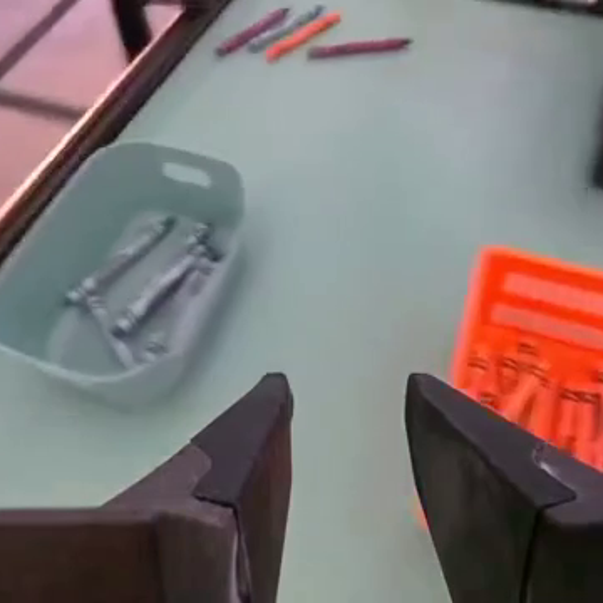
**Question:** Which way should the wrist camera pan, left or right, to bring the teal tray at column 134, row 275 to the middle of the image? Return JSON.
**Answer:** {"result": "left"}

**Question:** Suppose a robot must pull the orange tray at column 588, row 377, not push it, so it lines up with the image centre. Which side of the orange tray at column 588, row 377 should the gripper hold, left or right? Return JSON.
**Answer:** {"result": "left"}

